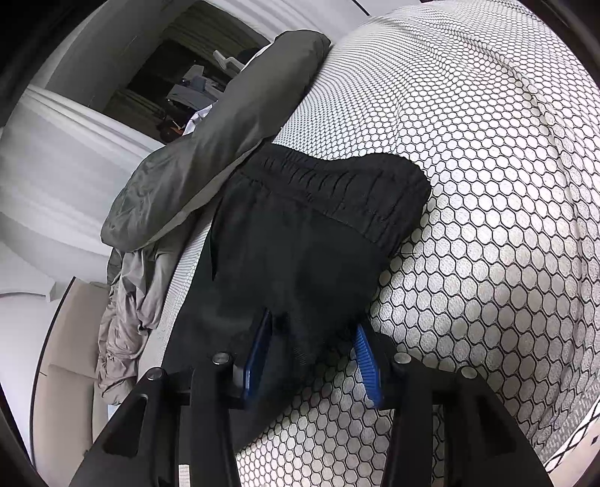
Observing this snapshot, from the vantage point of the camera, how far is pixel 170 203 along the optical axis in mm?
464

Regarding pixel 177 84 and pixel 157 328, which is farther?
pixel 177 84

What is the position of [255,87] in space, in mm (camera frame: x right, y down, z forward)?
(-112, -370, 399)

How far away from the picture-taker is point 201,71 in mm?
2731

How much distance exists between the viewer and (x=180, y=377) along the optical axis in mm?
69

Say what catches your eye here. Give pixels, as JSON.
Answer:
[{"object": "elastic waistband", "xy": [338, 187]}]

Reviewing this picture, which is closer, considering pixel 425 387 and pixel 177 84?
pixel 425 387

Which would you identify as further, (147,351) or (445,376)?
(147,351)

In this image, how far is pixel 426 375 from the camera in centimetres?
6.7

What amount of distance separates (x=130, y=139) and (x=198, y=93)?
2396mm

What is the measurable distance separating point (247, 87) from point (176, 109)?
12.816 feet

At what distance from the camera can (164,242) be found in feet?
2.163

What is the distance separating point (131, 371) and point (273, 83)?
51.26 inches

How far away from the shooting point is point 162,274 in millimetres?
680

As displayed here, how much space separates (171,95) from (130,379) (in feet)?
13.747

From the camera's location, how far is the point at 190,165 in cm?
42.0

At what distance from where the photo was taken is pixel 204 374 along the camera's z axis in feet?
0.232

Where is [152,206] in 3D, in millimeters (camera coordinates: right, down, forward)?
(-389, -122, 475)
